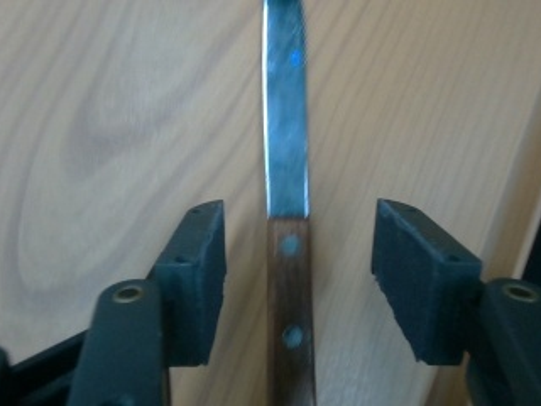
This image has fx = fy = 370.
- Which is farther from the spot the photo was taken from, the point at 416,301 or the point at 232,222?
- the point at 232,222
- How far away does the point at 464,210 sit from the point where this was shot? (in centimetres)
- approximately 13.2 cm
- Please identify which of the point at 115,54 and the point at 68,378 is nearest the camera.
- the point at 68,378
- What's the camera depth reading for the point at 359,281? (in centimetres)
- approximately 12.6 cm
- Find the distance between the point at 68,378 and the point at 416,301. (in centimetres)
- approximately 6.8 cm
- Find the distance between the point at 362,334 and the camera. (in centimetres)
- approximately 12.4 cm
